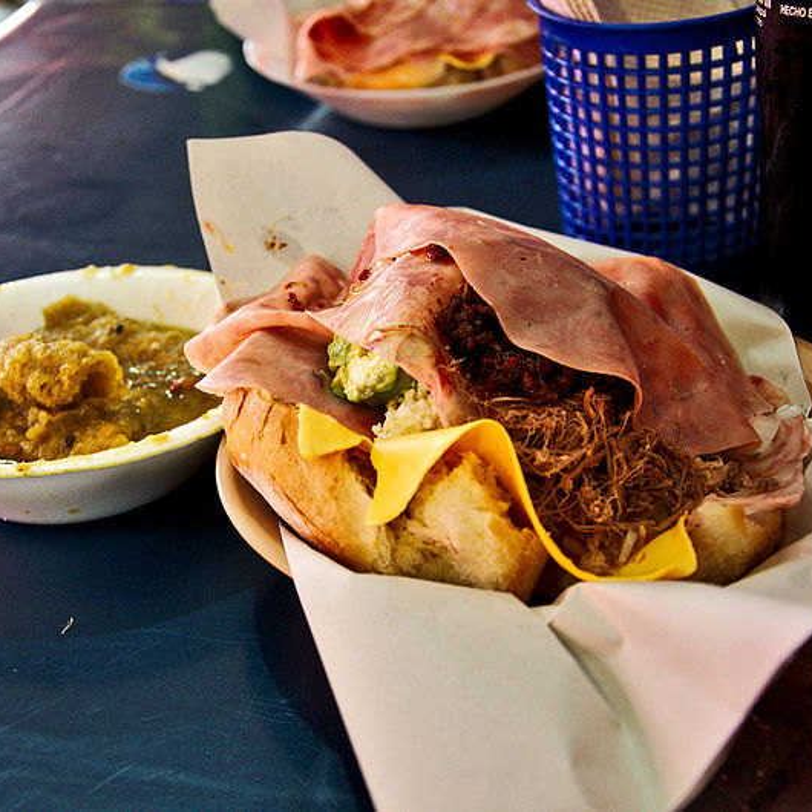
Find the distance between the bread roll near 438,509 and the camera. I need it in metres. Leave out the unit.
0.472
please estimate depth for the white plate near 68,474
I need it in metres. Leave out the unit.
0.523
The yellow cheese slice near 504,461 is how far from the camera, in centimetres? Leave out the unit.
46.8
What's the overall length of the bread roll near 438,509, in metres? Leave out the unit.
0.157
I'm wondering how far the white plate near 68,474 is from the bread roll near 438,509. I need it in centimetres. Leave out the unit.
12.6
